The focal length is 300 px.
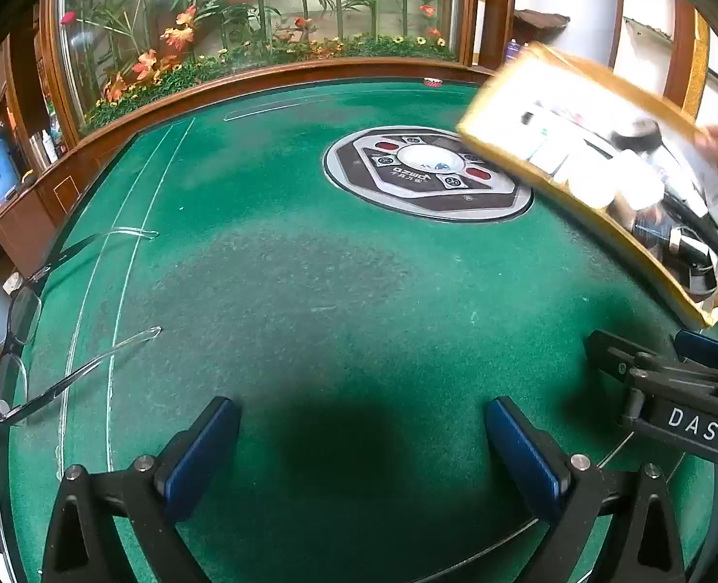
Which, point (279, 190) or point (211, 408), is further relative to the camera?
point (279, 190)

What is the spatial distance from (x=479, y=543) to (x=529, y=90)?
31.6 cm

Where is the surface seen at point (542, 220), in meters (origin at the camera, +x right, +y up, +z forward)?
(0.131, 0.052, 0.181)

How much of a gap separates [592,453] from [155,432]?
180 millimetres

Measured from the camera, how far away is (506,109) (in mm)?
203

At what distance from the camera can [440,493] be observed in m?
0.080

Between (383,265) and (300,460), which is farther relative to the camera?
(383,265)

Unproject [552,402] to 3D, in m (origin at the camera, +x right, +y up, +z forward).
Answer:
(0.081, -0.045, 0.099)

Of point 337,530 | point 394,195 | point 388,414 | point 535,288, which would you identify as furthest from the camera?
point 394,195

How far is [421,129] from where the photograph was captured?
0.918ft

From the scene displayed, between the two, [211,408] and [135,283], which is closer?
[211,408]

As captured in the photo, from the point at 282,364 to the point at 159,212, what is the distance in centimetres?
17.0

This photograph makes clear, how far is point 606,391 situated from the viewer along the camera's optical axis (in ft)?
0.325

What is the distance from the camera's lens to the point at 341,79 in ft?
1.583

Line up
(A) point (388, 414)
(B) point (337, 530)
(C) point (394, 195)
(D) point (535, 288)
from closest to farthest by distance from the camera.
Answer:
(B) point (337, 530), (A) point (388, 414), (D) point (535, 288), (C) point (394, 195)

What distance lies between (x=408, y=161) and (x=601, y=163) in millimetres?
161

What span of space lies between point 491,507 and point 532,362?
6.5 centimetres

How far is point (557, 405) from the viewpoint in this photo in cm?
9.8

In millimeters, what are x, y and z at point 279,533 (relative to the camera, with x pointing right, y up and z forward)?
(-26, -77, 70)

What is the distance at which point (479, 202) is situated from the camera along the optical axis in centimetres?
18.8

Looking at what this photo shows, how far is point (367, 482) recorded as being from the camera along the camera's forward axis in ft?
0.274

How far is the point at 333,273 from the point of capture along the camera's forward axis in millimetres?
143

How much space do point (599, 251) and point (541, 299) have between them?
9.2cm
